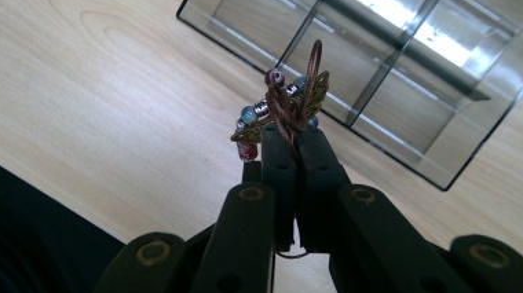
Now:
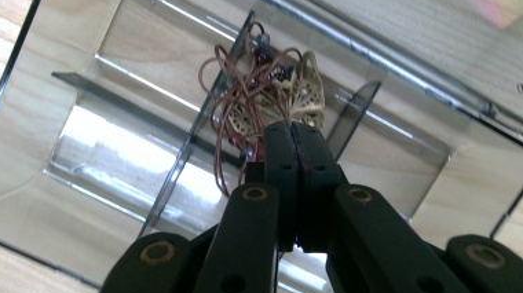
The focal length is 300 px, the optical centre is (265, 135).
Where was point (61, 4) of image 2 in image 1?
out of view
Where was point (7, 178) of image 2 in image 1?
[178, 30]
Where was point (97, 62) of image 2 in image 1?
out of view
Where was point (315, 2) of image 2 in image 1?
out of view
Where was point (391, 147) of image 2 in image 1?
[466, 26]
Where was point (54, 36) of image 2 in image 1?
out of view
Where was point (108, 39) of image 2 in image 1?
out of view
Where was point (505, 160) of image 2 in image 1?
out of view
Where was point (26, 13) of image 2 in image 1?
out of view
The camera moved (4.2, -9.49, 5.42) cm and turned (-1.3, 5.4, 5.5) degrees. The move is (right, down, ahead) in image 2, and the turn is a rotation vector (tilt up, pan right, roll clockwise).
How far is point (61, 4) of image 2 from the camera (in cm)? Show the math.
Same point in image 1: out of view, so can't triangulate
Depth ≈ 14.0 cm
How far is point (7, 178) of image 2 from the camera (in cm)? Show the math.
Same point in image 1: (178, 30)
Lens distortion: small
Without the rotation = (178, 30) rotated by (1.3, -5.4, -5.5) degrees = (135, 29)
Shift in y = 29 - 178 = -149 px
Pixels from centre = 29 - 135 = -106 px
Depth = (focal length × move down - pixels from centre × move ahead) / shift = (300 × (-9.49) - (-106) × 5.42) / (-149) = (-2847 - (-574.52)) / (-149) = -2272.48 / (-149) = 15.3 cm
